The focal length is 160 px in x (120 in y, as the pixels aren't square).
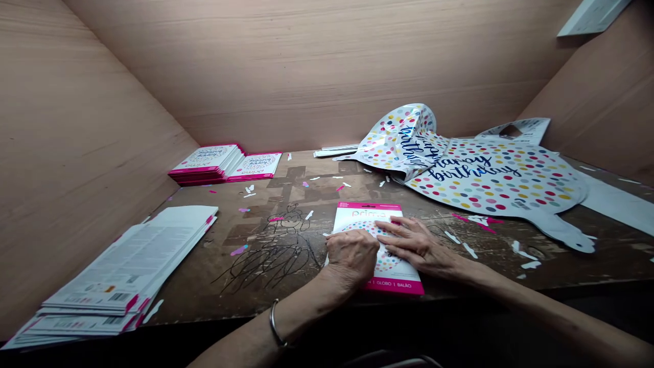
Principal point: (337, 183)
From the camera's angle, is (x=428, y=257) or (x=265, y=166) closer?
(x=428, y=257)

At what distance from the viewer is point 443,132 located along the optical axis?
63.7 cm

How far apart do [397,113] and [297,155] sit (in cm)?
40.0

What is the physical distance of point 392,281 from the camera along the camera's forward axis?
0.231 m

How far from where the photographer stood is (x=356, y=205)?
0.363 meters

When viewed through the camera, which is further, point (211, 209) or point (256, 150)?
point (256, 150)

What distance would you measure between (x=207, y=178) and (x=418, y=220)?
0.571 m

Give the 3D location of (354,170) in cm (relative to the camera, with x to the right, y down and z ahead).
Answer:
(5.3, -5.5, 50.4)

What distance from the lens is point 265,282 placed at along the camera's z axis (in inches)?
10.25

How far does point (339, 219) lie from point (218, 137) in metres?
0.581

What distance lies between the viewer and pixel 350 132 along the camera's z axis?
608 millimetres

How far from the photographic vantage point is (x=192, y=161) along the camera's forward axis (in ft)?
1.623

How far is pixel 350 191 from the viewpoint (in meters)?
0.423

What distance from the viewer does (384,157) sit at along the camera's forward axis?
0.538 metres

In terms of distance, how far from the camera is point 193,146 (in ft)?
1.831

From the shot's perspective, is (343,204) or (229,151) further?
(229,151)

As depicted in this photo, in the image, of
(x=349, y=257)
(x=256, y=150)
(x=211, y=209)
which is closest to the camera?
(x=349, y=257)

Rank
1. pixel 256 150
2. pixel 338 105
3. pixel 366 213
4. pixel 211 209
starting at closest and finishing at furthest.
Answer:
pixel 366 213, pixel 211 209, pixel 338 105, pixel 256 150

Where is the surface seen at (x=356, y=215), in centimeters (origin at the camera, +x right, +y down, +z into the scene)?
(4.1, 9.1, 33.9)

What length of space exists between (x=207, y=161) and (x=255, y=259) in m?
0.416

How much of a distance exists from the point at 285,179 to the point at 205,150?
319 millimetres

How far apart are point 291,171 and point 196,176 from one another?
0.265 m

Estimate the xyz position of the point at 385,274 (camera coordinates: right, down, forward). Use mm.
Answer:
(73, 181, 241)
